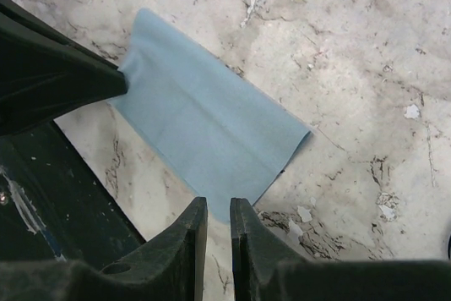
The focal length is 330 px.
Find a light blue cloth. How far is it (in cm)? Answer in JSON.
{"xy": [225, 138], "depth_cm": 18.6}
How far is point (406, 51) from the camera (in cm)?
14.8
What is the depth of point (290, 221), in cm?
16.8
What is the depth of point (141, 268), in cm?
7.3
